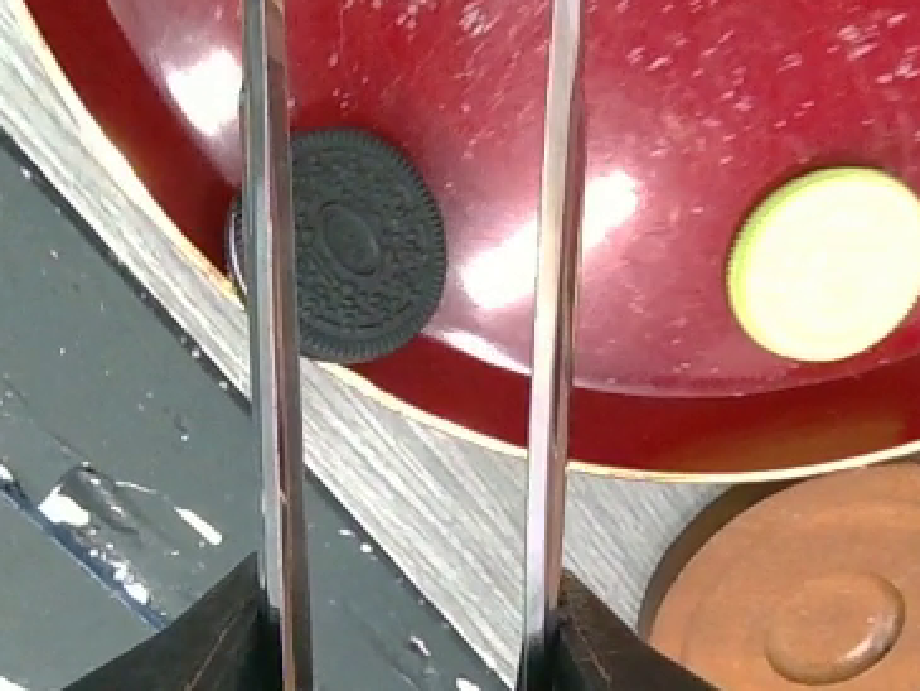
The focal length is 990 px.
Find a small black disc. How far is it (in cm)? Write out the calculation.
Location: (369, 230)
Endpoints: (365, 133), (374, 359)
Size in the image = sqrt((374 - 365)^2 + (359 - 133)^2) = 226 px
True size: about 4.5 cm
Distance from the camera = focal length * true size / size in the image = 990 * 4.5 / 226 = 19.7 cm
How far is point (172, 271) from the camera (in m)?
0.220
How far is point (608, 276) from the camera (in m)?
0.225
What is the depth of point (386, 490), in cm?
25.2
